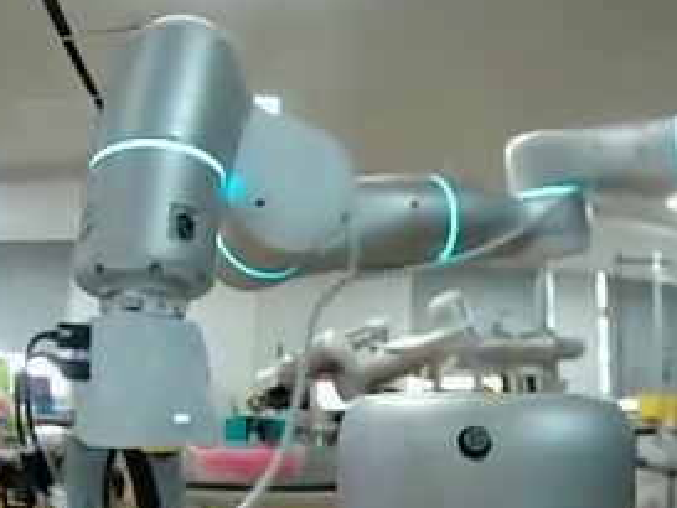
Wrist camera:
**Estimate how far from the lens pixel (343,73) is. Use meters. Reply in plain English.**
Pixel (343,73) is at a depth of 2.763 meters.

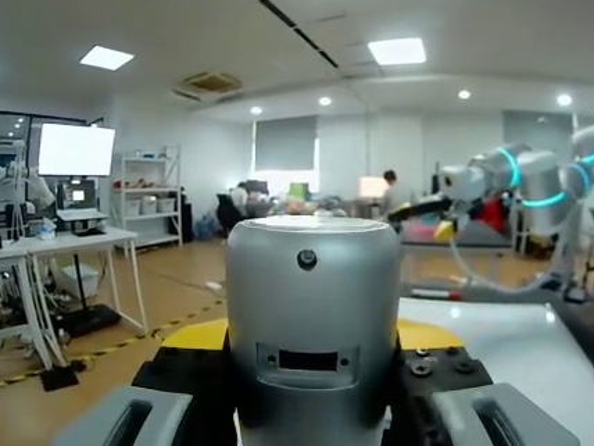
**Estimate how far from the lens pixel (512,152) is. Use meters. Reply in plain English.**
Pixel (512,152) is at a depth of 0.528 meters.

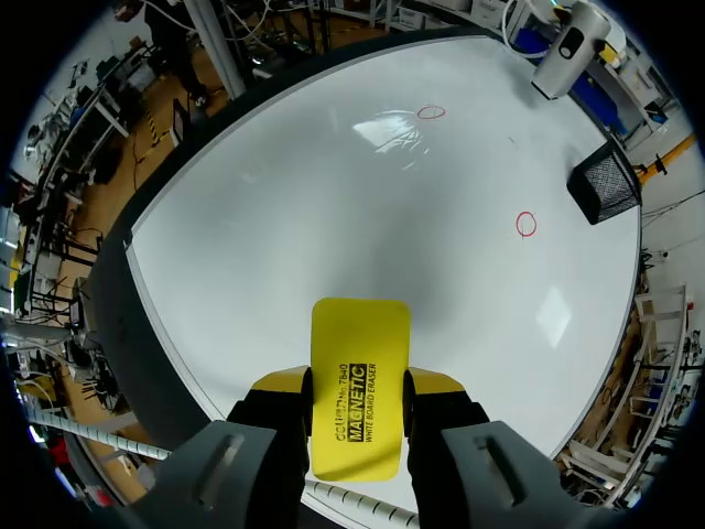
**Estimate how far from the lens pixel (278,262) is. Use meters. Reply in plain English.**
Pixel (278,262) is at a depth of 0.182 meters.

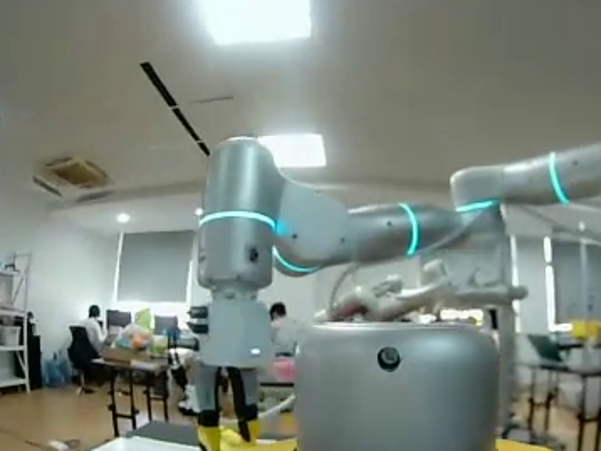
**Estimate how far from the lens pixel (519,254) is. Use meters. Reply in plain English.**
Pixel (519,254) is at a depth of 4.468 meters.

